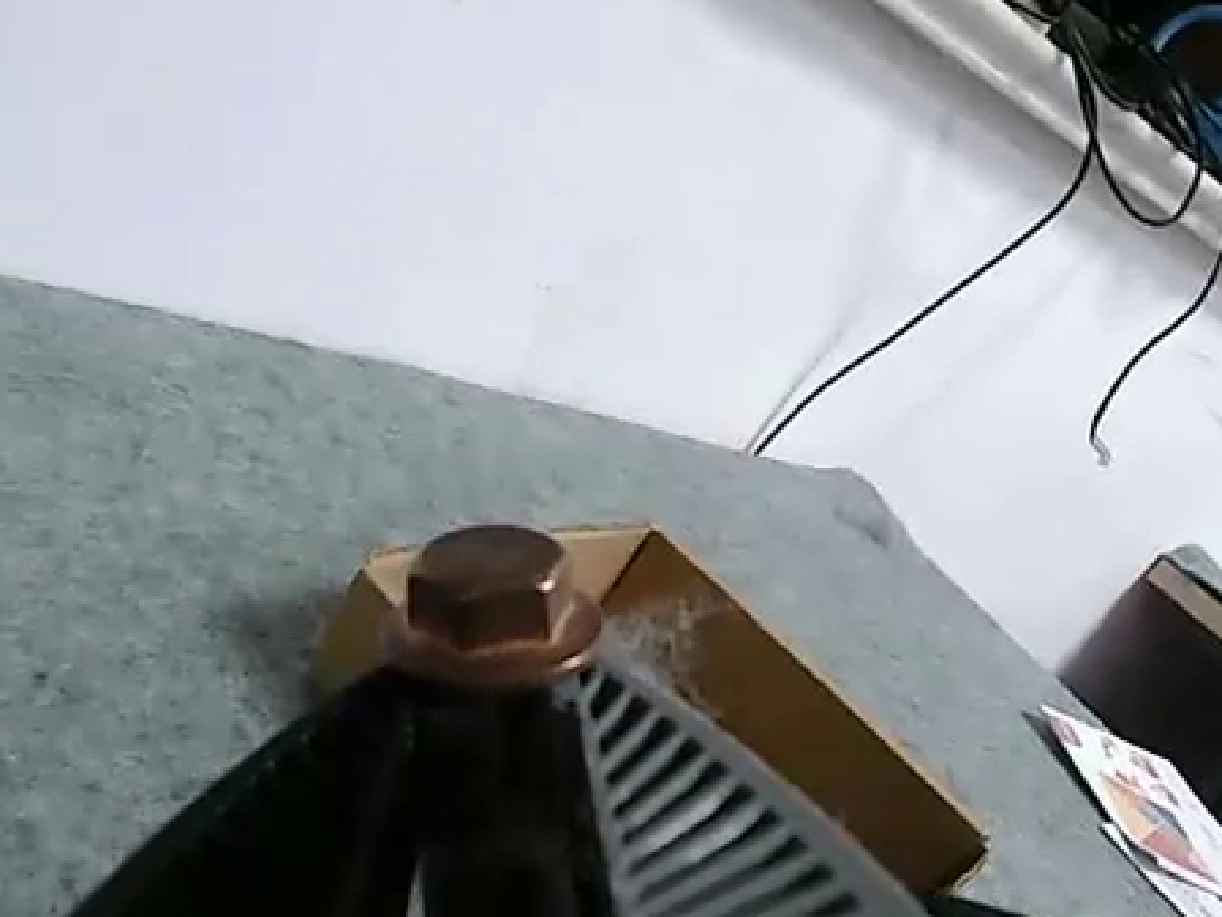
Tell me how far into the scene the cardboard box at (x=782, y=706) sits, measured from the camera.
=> 42.2 centimetres.
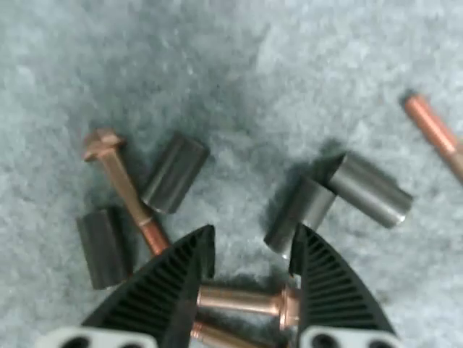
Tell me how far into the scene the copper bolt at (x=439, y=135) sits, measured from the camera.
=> 13.8 centimetres.
